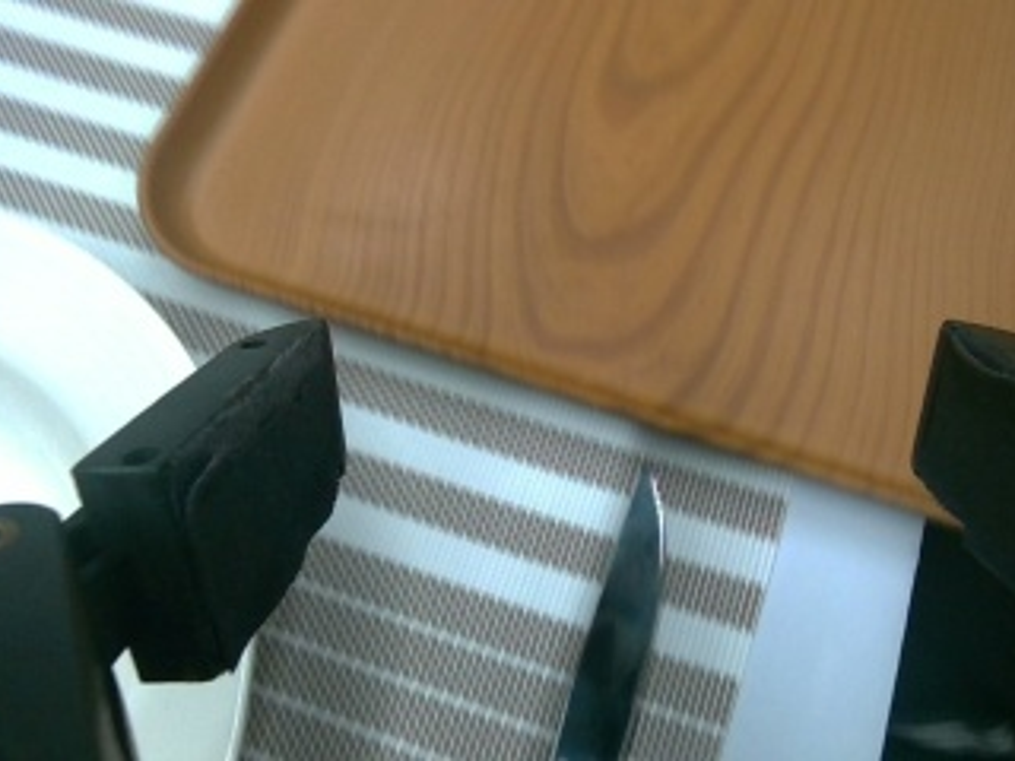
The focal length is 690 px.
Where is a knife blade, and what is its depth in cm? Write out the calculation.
Position in the image: (620, 626)
Endpoints: (595, 613), (656, 630)
Size in the image = √((656 - 595)² + (630 - 613)²) = 63 px
Physical size ≈ 1.5 cm
Distance from the camera = focal length · physical size / size in the image = 690 · 1.5 / 63 = 16.4 cm
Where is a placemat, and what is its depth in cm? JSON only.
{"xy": [432, 537], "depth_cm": 17.1}
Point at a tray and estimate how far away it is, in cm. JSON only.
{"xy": [670, 204], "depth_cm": 19.7}
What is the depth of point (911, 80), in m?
0.211
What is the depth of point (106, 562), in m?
0.064
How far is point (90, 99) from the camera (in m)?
0.211
